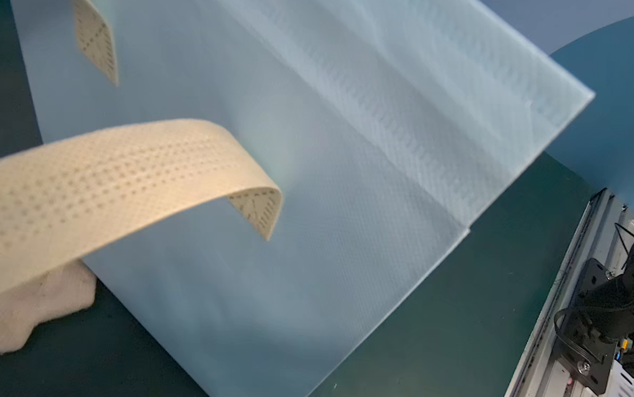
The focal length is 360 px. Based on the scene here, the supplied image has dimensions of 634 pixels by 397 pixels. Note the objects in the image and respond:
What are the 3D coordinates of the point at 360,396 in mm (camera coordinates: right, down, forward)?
(39, 164, 306)

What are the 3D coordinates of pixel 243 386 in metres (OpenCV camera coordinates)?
(-0.045, 0.111, 0.229)

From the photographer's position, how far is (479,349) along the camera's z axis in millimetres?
362

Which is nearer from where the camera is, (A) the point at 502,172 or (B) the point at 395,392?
(A) the point at 502,172

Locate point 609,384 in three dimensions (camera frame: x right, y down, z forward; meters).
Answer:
(0.358, 0.213, 0.383)

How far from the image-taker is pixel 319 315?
144 mm

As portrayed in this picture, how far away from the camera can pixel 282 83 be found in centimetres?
10.8

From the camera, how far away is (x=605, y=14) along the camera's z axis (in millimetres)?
516

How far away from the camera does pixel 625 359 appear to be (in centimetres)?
41.8

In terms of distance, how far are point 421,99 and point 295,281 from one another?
0.088 meters

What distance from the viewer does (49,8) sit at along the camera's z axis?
0.565 feet

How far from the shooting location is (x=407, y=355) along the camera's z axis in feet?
1.110

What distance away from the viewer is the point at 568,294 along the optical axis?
43.7cm

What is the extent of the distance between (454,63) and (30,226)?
0.091 metres

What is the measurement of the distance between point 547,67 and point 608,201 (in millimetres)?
707

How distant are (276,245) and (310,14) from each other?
7.8cm

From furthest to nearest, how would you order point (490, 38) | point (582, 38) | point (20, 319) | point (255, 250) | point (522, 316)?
point (582, 38), point (522, 316), point (20, 319), point (255, 250), point (490, 38)

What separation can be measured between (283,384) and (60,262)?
143mm

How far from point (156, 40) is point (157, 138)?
58 millimetres

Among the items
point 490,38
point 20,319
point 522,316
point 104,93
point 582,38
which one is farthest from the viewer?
point 582,38

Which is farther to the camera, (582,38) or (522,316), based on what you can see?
(582,38)

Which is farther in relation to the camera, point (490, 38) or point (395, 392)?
point (395, 392)

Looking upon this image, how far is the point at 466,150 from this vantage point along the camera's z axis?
0.262 feet
